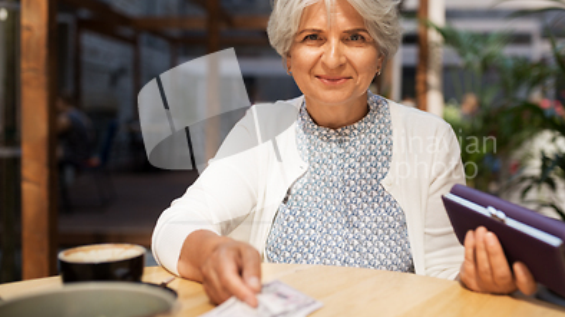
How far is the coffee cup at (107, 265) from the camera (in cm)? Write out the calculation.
Endpoints: (59, 263), (145, 262)
Physical size ≈ 11.7 cm
Size in pixels = √((145 - 59)² + (263 - 262)²) = 86 px
Focal length ≈ 510 px
Distance = focal length · physical size / size in pixels = 510 · 11.7 / 86 = 69.4 cm
